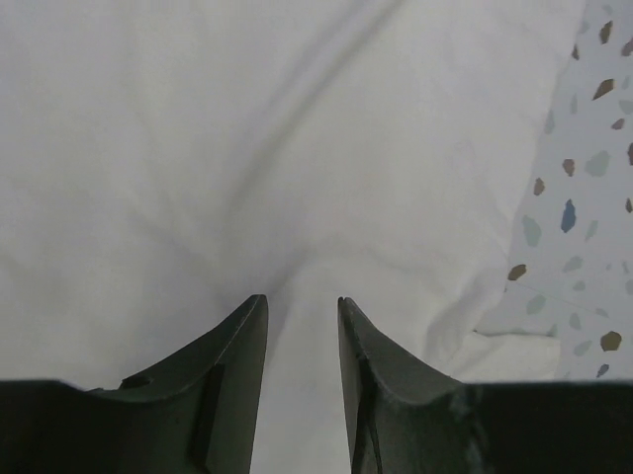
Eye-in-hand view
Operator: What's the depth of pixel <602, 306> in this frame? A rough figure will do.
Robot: About 25 cm.
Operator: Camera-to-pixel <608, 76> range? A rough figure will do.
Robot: About 23 cm.
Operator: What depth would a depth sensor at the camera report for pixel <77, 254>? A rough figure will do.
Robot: About 16 cm.
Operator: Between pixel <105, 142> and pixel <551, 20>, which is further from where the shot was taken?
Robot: Pixel <551, 20>.
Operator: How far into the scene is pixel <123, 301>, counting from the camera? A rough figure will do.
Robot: About 17 cm.
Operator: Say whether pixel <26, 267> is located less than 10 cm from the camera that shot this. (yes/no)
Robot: No.
